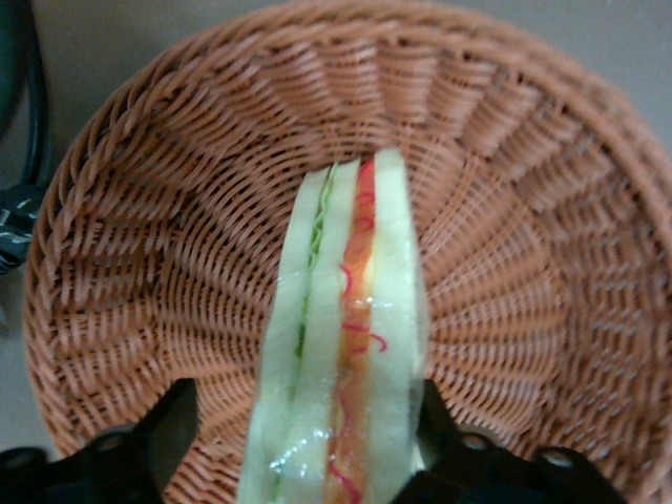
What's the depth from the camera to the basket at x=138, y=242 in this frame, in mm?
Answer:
201 millimeters
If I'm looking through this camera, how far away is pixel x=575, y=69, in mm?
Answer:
141 millimeters
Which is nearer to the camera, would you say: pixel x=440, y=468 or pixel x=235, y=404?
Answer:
Pixel x=440, y=468
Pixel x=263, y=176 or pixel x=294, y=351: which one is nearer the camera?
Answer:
Pixel x=294, y=351
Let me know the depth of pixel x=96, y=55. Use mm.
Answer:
207 millimeters
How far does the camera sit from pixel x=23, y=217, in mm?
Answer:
199 millimeters
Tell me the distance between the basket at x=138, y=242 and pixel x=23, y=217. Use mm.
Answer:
57 millimeters
